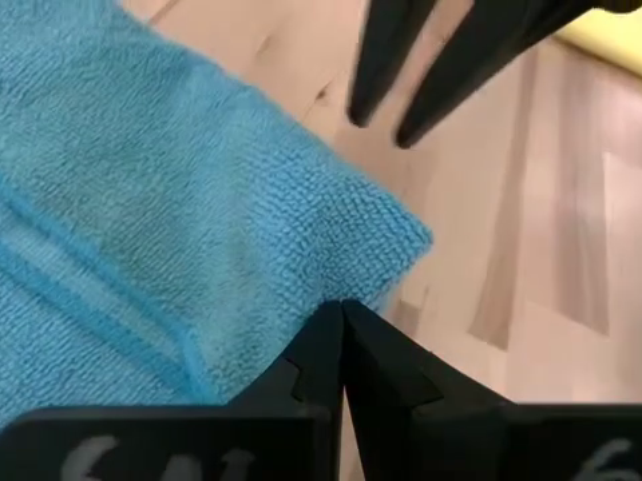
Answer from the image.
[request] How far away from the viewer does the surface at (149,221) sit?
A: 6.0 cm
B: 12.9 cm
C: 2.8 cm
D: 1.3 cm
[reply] B
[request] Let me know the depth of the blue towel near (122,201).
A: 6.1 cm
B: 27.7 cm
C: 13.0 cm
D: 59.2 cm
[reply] C
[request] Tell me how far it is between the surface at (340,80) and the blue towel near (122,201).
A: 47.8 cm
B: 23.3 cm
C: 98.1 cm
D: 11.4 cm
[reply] D
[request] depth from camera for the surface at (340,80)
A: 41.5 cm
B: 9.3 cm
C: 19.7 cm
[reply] C
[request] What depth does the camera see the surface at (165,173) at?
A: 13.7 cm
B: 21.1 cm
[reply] A
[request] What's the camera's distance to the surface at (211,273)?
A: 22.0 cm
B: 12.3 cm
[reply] B
